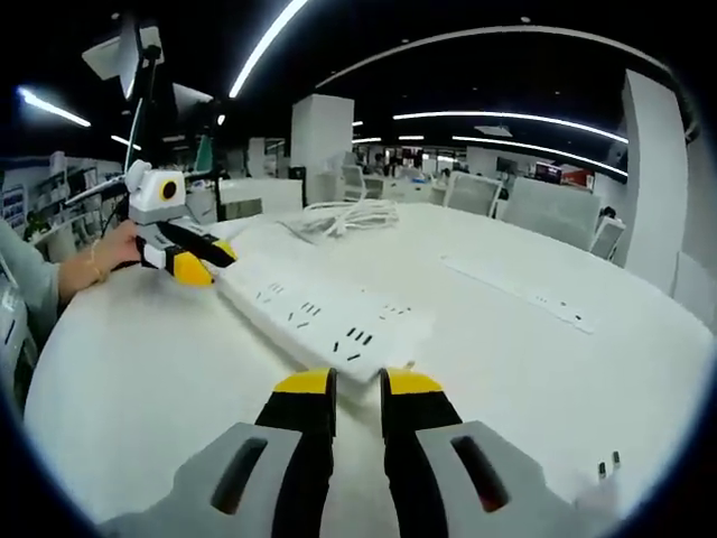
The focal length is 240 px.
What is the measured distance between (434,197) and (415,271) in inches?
89.80

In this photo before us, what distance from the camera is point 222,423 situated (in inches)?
3.96

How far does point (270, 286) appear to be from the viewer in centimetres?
20.1

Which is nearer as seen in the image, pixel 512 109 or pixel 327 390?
pixel 327 390

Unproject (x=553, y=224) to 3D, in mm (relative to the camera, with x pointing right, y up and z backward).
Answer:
(792, 165, -701)

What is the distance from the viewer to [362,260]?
1.109 feet

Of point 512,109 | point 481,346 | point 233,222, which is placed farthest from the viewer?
point 512,109

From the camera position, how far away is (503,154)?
3972 mm

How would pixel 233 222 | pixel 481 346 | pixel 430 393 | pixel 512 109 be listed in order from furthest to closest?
1. pixel 512 109
2. pixel 233 222
3. pixel 481 346
4. pixel 430 393

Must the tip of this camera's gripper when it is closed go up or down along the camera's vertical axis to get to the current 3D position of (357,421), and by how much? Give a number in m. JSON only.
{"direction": "down", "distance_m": 0.036}

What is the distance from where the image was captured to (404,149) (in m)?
4.86

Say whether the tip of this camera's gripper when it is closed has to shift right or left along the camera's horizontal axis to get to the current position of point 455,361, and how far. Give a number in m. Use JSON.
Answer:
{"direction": "right", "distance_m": 0.064}

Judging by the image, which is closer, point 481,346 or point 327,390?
point 327,390

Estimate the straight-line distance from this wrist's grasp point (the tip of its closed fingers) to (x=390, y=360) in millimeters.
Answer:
8

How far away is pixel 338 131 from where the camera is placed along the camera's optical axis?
14.163ft

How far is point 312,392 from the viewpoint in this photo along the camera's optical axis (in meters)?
0.08

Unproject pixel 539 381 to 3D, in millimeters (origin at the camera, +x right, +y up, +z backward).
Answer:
(143, -92, -128)

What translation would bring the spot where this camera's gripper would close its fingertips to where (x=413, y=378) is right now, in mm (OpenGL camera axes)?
(13, 6, 35)

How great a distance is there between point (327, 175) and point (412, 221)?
12.960ft

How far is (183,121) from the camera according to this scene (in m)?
1.01

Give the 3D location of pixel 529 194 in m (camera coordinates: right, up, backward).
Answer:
(0.751, 0.311, -0.802)

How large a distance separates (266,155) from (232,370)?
5.67 m

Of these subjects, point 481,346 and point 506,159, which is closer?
point 481,346

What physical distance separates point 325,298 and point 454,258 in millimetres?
260

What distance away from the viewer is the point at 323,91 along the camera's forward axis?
3.91 metres

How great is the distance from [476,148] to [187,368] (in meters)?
5.65

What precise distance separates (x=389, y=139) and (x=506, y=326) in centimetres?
562.3
